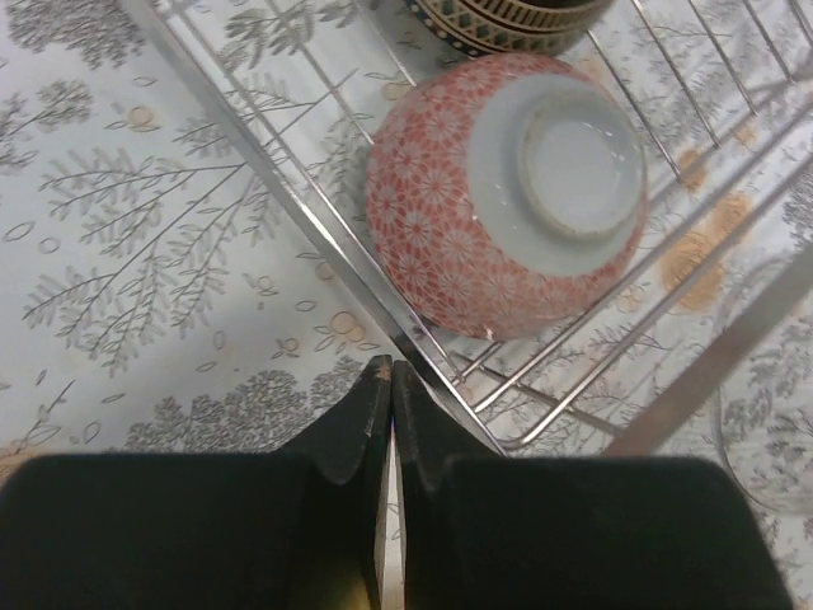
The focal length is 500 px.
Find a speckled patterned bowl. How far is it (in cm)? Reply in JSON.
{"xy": [506, 172], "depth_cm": 14.8}
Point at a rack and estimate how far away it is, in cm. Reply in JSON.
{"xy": [445, 365], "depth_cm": 23.4}
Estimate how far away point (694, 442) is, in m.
0.27
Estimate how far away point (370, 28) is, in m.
0.23
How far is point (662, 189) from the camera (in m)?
0.27
